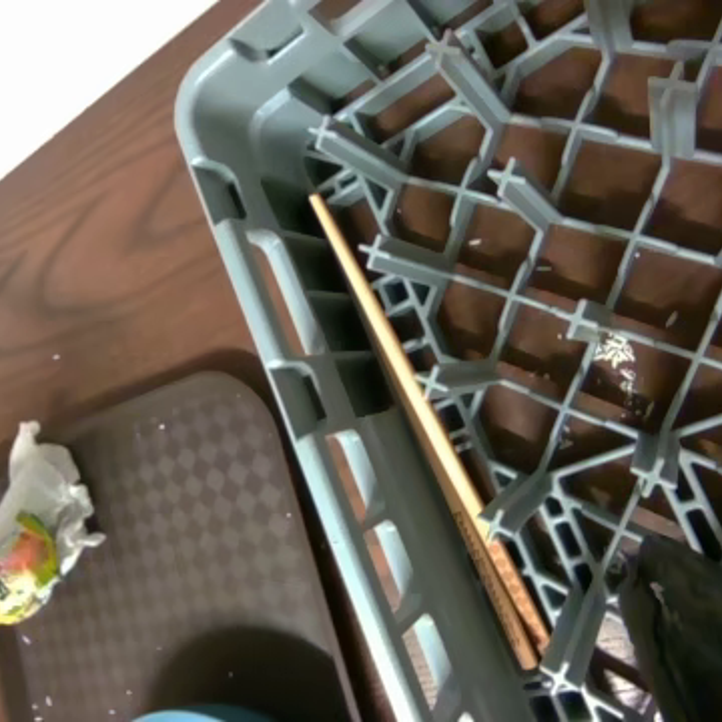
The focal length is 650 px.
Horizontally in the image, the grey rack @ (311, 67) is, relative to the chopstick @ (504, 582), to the left.
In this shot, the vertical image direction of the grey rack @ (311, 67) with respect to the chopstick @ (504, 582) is up.
